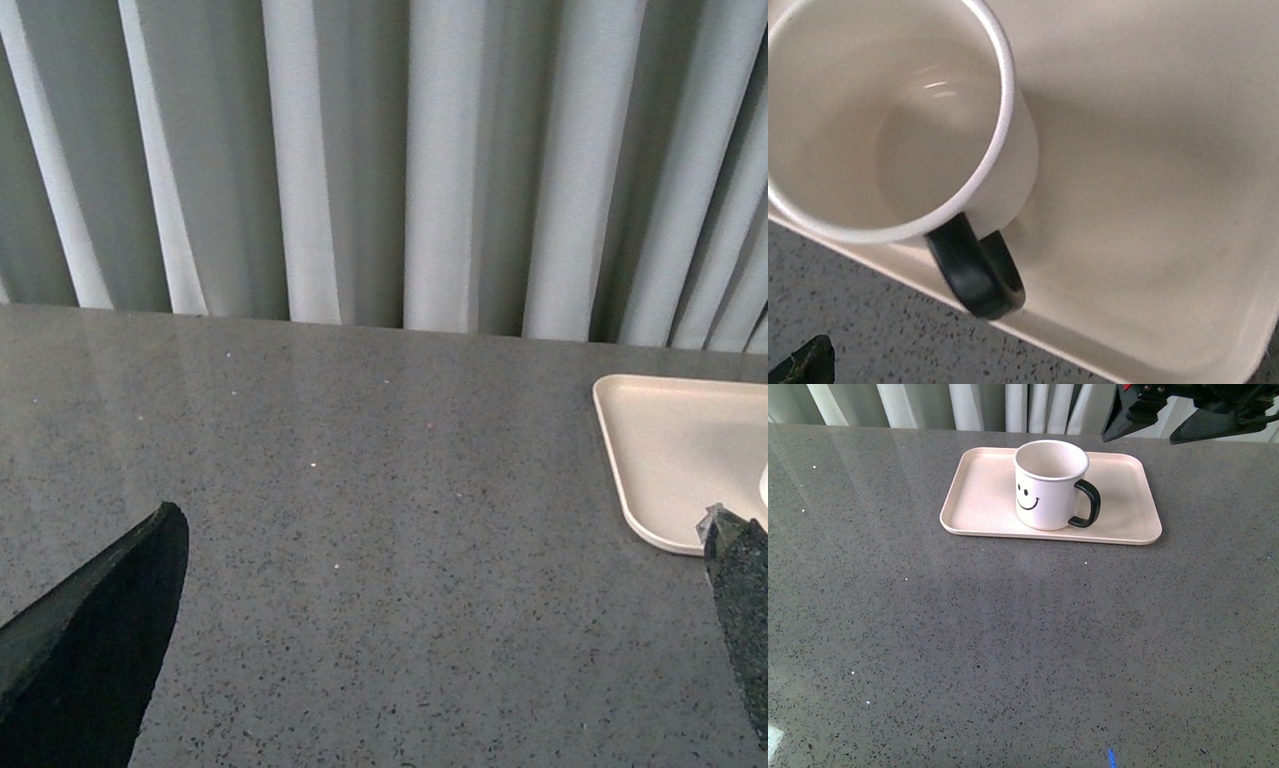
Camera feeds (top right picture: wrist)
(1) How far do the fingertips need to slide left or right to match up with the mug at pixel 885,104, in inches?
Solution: 2.7 in to the left.
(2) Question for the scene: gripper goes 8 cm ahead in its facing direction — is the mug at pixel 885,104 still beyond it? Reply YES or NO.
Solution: YES.
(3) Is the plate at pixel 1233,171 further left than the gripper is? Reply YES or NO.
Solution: NO.
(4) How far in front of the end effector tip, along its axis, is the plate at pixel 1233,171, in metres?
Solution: Around 0.145 m.
